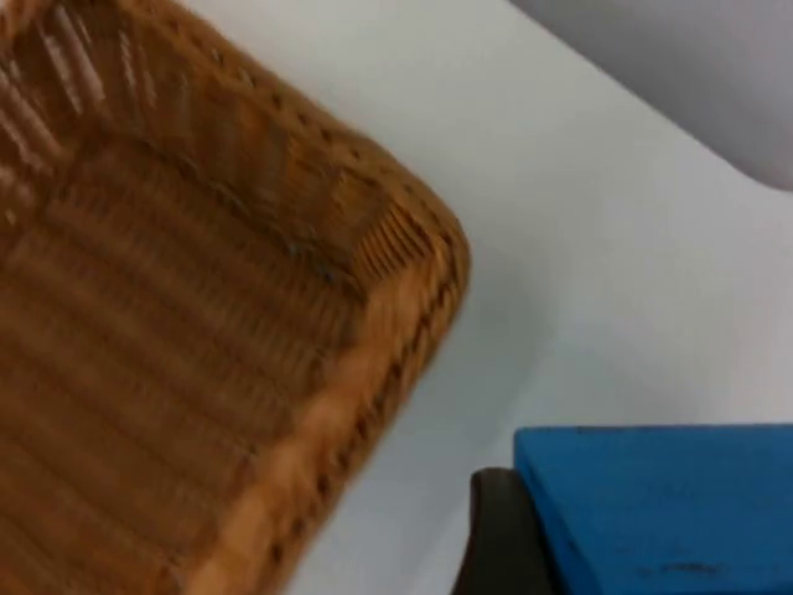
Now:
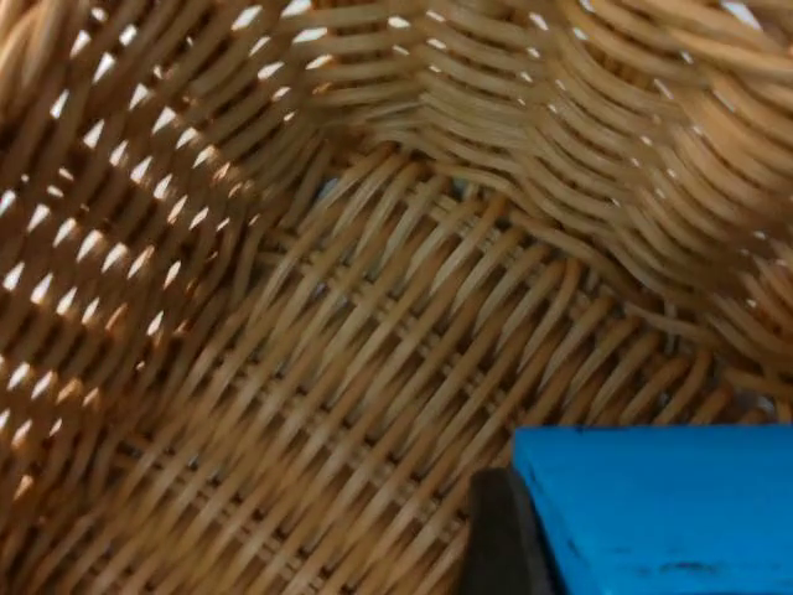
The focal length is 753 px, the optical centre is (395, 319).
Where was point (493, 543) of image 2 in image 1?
on the gripper
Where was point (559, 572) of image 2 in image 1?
on the gripper
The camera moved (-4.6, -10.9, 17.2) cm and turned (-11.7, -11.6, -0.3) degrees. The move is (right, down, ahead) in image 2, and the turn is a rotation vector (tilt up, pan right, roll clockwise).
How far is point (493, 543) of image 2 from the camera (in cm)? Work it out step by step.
Match in image 1: it moves with the camera, so can't triangulate
Depth by eye ≈ 9.0 cm
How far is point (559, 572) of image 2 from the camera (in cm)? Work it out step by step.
Match in image 1: it moves with the camera, so can't triangulate
Depth by eye ≈ 9.3 cm
